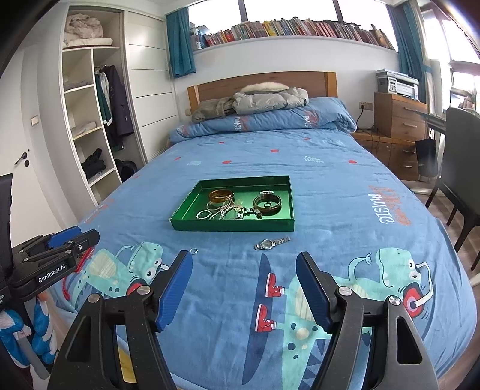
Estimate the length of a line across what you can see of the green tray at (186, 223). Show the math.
Real span ≈ 31.0 cm
Edge pixels: (179, 205), (292, 203)
Span in the image = √((292 - 179)² + (205 - 203)²) = 113 px
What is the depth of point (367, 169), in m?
0.61
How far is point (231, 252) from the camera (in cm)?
37.1
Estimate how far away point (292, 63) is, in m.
1.39
